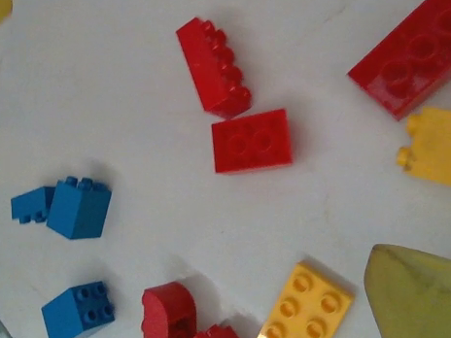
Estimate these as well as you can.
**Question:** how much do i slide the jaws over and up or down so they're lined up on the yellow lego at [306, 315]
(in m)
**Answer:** 0.069 right, 0.108 down

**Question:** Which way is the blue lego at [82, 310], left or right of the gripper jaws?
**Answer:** left

